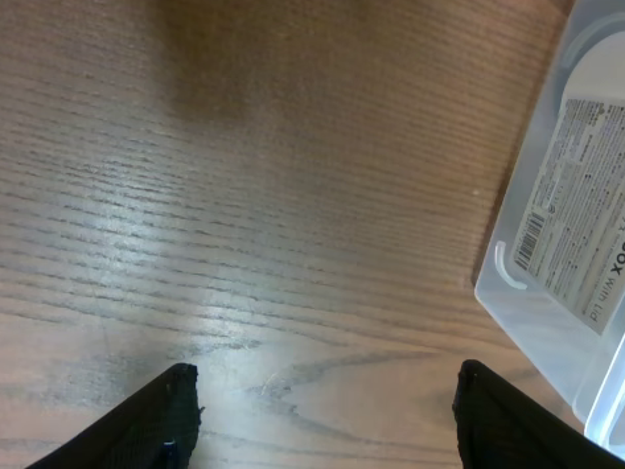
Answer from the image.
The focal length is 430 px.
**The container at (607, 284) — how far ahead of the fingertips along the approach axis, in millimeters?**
52

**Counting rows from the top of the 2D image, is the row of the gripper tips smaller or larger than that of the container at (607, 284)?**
larger

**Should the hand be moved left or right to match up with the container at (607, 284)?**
right

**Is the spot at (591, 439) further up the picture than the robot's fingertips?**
no

